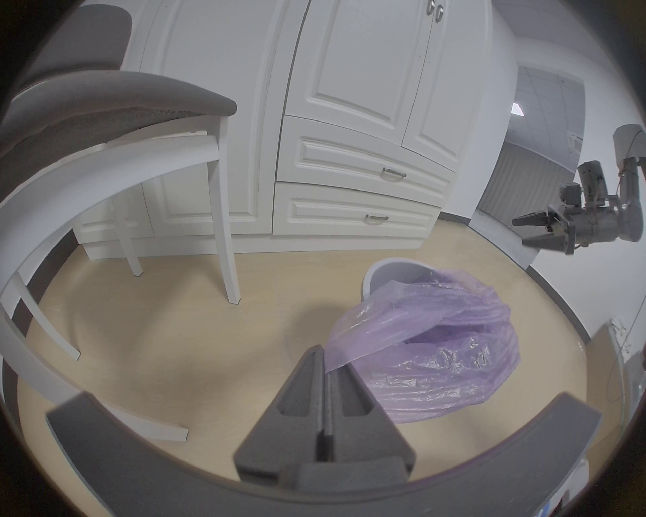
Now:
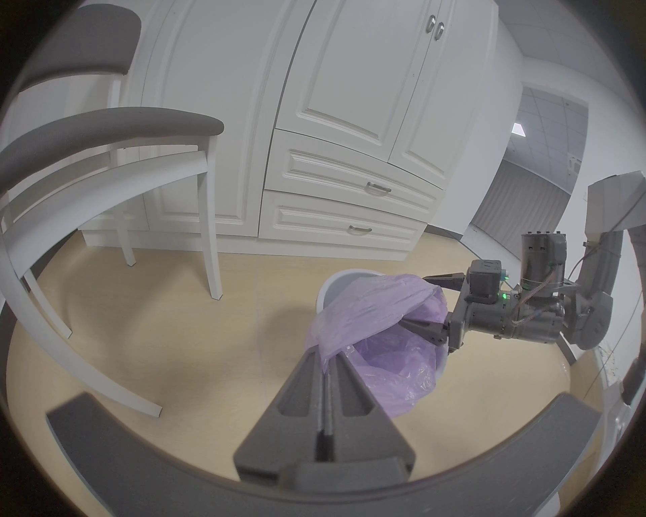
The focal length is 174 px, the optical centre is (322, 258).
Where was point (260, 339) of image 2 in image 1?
[287, 343]
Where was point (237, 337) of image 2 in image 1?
[262, 343]
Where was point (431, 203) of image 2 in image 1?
[445, 187]
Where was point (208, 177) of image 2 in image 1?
[220, 166]
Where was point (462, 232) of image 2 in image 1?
[469, 216]
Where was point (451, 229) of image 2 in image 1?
[460, 214]
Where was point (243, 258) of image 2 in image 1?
[258, 257]
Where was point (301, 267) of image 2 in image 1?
[320, 261]
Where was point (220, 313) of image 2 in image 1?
[240, 318]
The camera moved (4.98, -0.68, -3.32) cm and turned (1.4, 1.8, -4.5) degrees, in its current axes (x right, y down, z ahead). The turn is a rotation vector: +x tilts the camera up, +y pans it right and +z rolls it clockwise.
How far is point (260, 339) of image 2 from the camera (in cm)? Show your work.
In image 1: (287, 343)
Lens distortion: too large to triangulate
Depth by eye ≈ 40.2 cm
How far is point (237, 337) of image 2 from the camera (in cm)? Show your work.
In image 1: (262, 343)
Lens distortion: too large to triangulate
Depth by eye ≈ 38.5 cm
